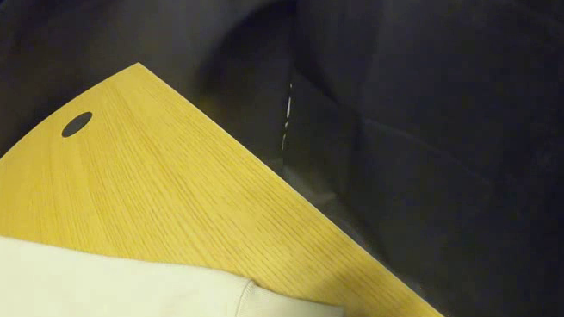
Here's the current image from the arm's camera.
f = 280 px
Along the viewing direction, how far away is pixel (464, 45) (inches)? 13.6 inches
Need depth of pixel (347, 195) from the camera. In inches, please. 28.2 inches
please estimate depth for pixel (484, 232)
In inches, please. 16.1 inches
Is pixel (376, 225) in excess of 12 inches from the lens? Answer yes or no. yes
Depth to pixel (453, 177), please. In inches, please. 17.9 inches
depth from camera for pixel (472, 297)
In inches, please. 17.5 inches
